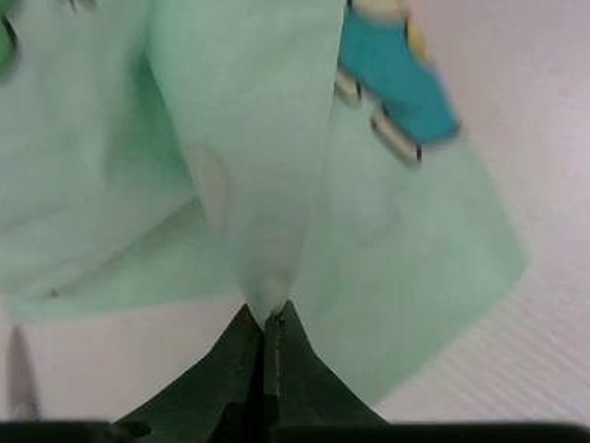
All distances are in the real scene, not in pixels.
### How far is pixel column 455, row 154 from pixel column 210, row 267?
10.9cm

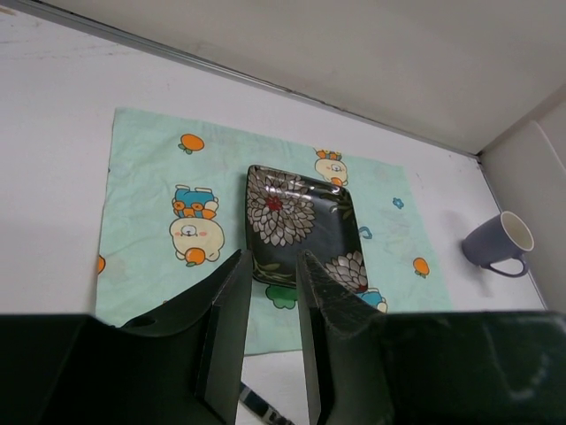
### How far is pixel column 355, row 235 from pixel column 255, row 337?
23.3cm

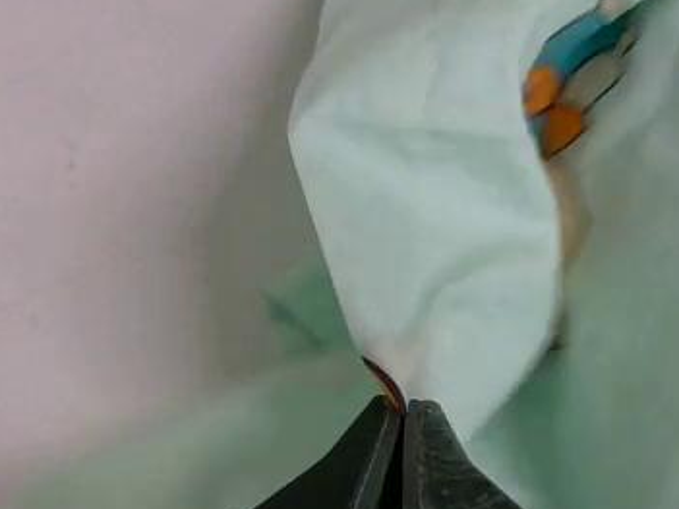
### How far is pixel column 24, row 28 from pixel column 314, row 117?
7.7cm

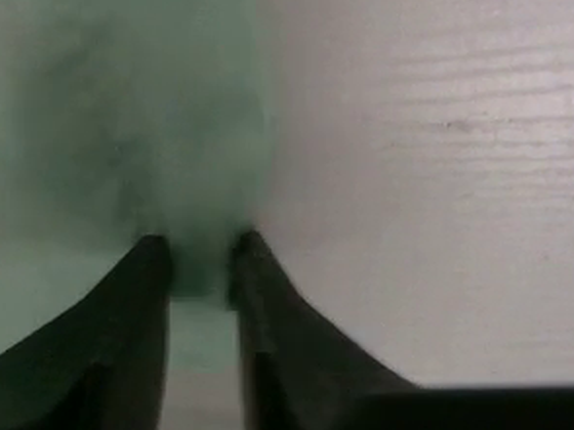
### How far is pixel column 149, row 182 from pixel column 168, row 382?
5.1cm

